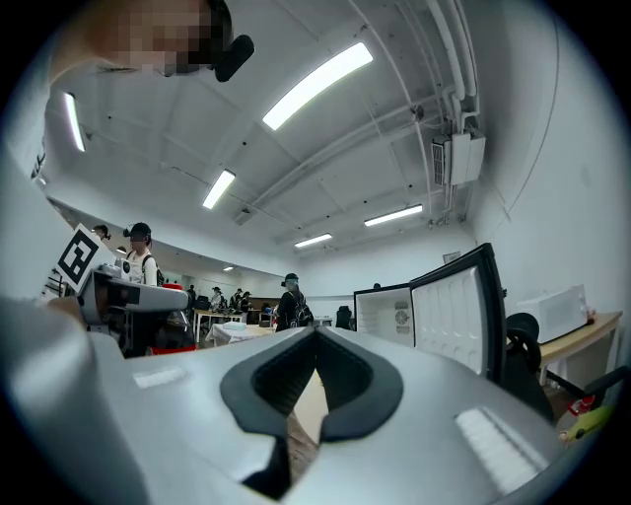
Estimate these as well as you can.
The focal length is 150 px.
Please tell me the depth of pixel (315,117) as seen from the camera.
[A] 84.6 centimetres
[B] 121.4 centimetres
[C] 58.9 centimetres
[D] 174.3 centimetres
D
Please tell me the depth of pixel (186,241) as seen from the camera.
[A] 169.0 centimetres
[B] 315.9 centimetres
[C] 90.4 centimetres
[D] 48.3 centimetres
B
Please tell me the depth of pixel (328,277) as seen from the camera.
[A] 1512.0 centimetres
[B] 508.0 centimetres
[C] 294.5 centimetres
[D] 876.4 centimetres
B
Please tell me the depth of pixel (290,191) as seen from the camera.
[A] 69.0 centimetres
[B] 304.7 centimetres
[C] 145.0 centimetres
B
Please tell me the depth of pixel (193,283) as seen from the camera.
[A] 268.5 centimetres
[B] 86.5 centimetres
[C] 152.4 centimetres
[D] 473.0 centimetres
D
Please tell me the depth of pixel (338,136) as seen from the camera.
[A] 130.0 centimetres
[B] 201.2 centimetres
B
